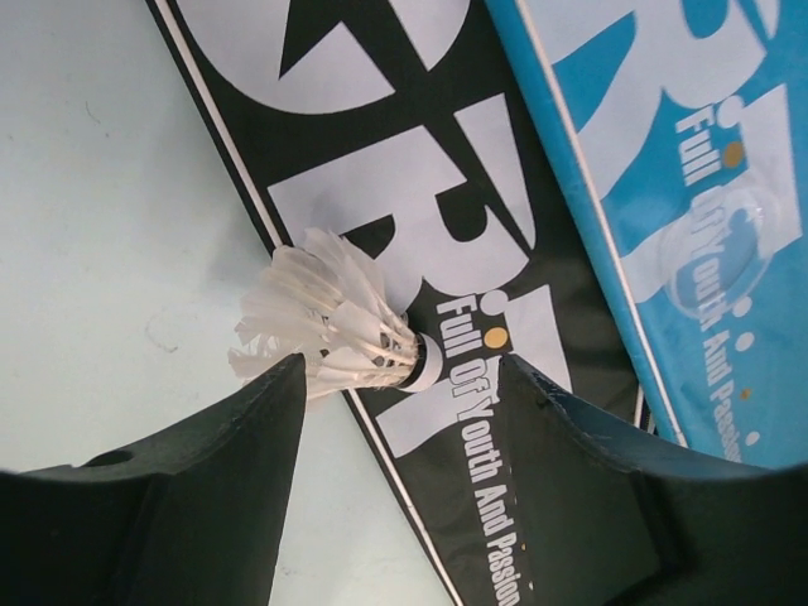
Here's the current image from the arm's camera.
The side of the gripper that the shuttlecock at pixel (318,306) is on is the left.
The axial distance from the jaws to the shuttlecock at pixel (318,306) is 3.4 centimeters.
